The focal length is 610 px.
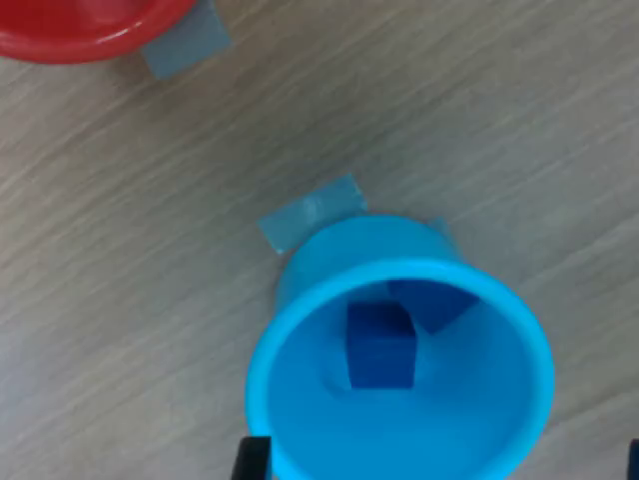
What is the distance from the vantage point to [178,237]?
9.96 inches

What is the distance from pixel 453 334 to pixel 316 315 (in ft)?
0.195

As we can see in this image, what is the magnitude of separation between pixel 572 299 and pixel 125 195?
0.197 m

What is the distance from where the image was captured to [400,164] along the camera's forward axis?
0.808 ft

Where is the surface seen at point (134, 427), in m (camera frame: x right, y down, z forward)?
(-0.085, 0.086, 0.285)

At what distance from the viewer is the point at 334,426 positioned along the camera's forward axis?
0.814ft

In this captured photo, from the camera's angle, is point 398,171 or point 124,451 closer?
point 398,171

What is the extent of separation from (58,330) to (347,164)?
0.143 meters

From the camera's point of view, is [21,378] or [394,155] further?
[21,378]

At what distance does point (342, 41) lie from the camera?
0.749ft

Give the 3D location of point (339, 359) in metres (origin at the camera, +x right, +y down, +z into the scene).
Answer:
(0.009, 0.052, 0.270)

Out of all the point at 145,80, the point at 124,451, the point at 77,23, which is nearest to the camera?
the point at 77,23

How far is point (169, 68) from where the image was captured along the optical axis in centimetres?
22.9

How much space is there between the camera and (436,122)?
241mm

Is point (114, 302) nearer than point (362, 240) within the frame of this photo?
No

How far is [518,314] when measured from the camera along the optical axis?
18.6cm

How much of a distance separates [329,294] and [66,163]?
0.126 metres

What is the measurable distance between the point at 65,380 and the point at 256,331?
0.088 meters

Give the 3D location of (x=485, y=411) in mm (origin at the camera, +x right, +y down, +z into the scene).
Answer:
(61, 62, 226)

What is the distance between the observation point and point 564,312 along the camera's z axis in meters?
0.274

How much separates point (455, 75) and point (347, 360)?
0.121 meters

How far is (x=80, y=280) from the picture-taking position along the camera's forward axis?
0.258m

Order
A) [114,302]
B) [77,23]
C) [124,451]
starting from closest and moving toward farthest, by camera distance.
[77,23]
[114,302]
[124,451]
